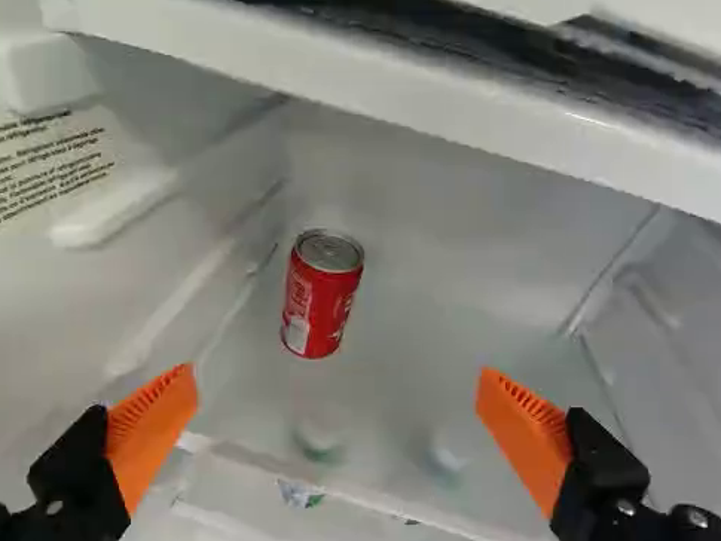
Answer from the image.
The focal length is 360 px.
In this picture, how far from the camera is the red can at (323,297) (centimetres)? Depth: 27.0 cm.
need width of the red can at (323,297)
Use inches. It measures about 2.1 in.
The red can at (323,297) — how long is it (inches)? Approximately 4.4 in.
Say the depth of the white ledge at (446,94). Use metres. Looks like 0.089 m.
